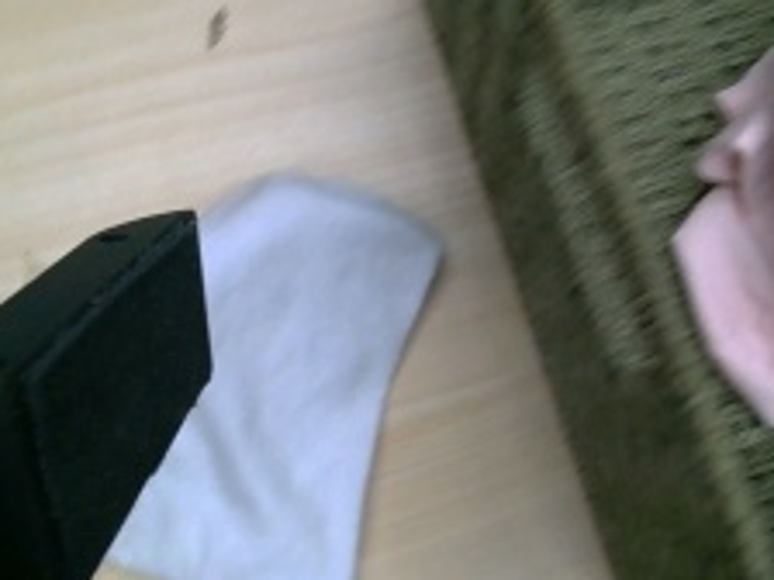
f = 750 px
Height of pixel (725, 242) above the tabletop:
1.6 cm
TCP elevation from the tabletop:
14.9 cm
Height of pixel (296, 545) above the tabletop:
0.0 cm
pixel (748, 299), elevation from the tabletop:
1.8 cm
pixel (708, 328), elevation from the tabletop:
1.6 cm
